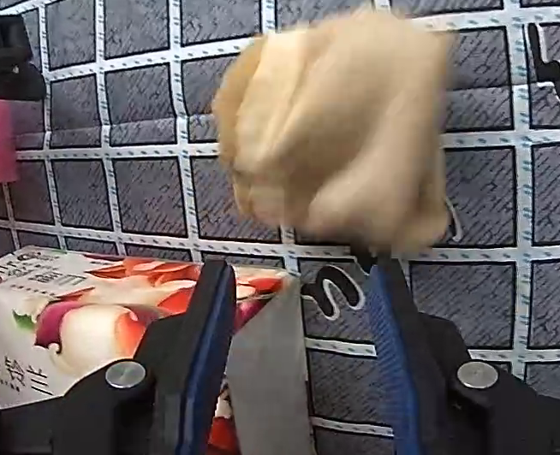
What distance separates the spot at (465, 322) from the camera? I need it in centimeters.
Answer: 19.6 centimeters
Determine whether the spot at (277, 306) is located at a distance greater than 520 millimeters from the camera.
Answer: no
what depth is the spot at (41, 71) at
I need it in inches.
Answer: 10.5 inches
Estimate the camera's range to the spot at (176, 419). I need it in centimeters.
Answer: 7.2 centimeters
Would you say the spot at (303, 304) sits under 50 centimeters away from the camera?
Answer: yes
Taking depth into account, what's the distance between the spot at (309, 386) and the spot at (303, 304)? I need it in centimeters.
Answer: 4.2 centimeters
